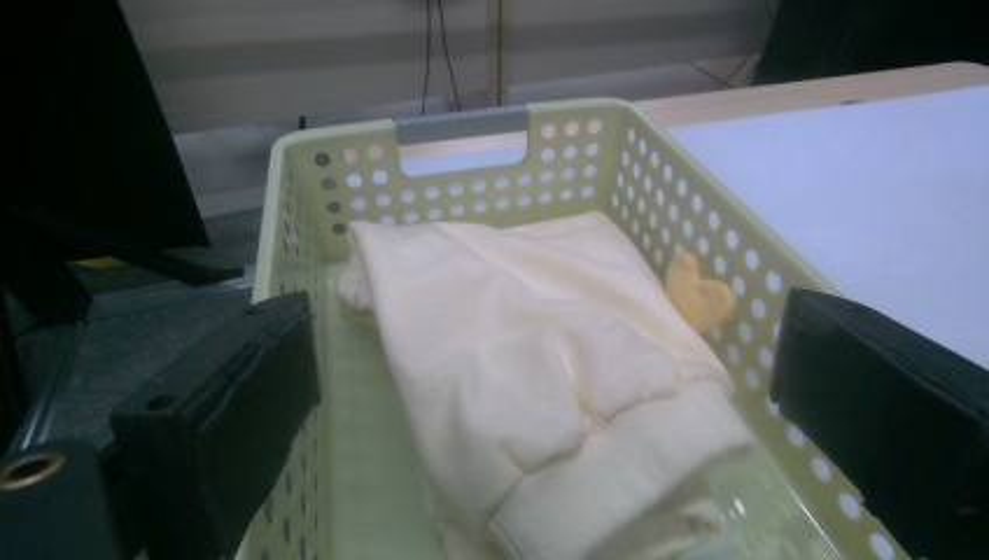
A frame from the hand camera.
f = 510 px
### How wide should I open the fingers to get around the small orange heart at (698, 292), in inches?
It's about 0.8 in across.

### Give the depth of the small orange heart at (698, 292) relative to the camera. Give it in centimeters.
23.8 cm.

